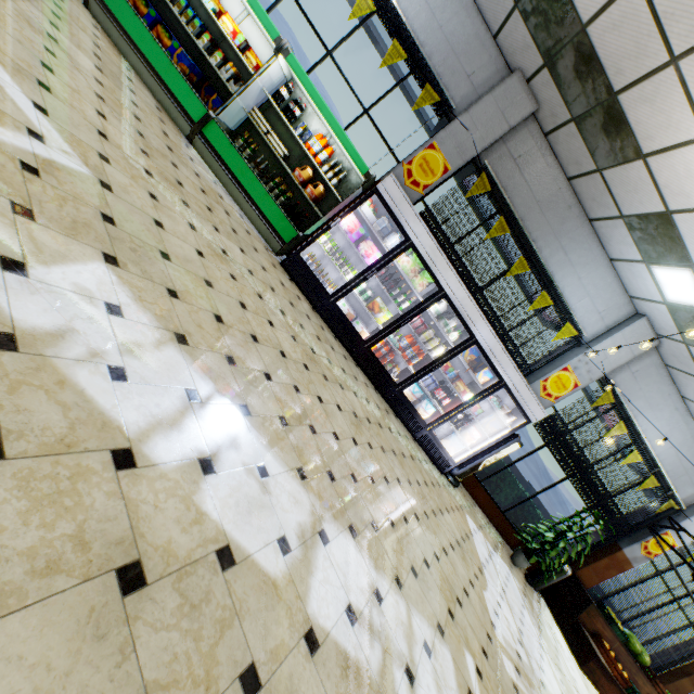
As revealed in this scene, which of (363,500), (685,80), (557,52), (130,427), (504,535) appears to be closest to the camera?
(130,427)

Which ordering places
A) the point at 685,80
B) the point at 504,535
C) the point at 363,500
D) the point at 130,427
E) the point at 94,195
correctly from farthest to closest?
the point at 504,535 > the point at 685,80 > the point at 363,500 > the point at 94,195 > the point at 130,427

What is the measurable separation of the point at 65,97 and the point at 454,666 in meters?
5.61

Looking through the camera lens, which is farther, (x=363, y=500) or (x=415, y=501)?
(x=415, y=501)

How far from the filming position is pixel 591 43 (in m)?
4.33

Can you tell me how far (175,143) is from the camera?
483cm

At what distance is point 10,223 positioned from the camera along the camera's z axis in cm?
164

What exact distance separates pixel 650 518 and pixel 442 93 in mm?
9604

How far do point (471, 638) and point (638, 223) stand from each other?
6.25m

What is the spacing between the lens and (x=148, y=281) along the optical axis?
2.32 m

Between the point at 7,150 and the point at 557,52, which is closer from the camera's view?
the point at 7,150

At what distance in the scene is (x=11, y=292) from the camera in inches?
56.8

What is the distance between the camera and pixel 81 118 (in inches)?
114

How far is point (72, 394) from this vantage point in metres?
1.40

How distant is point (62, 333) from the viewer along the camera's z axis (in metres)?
1.53

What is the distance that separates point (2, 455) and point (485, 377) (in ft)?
21.9

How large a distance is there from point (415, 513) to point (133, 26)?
7774 mm

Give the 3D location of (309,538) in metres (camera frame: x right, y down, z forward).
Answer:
(-0.23, 1.19, 2.15)

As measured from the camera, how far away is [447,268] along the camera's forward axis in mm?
5766

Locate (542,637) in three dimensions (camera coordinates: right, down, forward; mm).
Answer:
(3380, 5009, 5992)

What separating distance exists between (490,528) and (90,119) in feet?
32.1

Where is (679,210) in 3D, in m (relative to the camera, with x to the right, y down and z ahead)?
(4.50, -1.84, 4.70)

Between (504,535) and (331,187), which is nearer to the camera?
(331,187)
